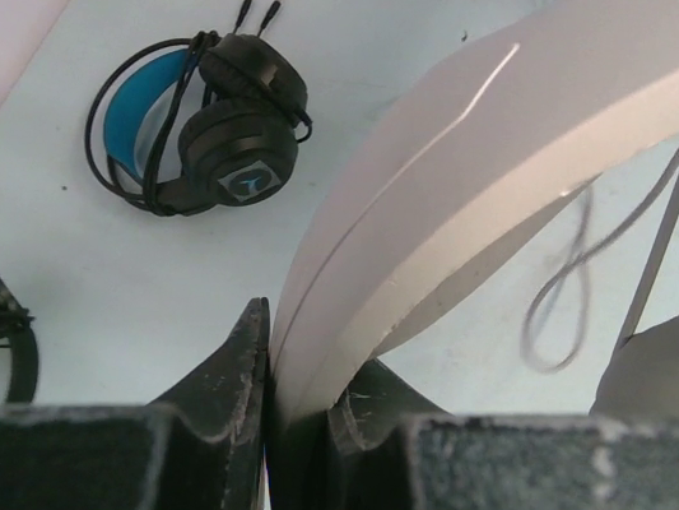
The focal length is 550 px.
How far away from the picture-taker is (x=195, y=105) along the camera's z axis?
517 millimetres

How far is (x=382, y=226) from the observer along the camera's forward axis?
8.4 centimetres

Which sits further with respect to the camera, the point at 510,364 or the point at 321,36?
the point at 321,36

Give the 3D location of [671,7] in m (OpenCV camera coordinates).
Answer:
(0.043, -0.032, 0.072)

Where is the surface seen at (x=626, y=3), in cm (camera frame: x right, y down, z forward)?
(4.0, -3.5, 7.7)

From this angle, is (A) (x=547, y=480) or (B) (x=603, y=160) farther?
(B) (x=603, y=160)

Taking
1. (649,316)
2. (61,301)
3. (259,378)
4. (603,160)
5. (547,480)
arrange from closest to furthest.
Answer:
(547,480), (603,160), (259,378), (649,316), (61,301)

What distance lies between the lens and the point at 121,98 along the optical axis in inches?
20.34

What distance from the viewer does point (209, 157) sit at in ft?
1.41

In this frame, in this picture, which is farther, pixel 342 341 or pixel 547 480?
pixel 342 341

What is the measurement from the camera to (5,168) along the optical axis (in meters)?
0.57

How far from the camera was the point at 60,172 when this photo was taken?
554 millimetres

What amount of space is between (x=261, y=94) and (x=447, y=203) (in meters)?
0.40

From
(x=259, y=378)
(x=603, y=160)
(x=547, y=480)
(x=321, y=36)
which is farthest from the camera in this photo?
(x=321, y=36)

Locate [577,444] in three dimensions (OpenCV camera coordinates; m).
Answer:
(0.015, 0.012, 0.035)

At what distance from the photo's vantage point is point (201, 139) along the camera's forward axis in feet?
1.41

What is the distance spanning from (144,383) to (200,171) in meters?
0.20

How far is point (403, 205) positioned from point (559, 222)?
0.42m

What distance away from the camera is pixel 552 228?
46.5cm

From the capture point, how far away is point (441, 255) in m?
0.07

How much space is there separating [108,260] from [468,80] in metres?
0.49

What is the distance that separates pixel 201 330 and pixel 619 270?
1.154ft
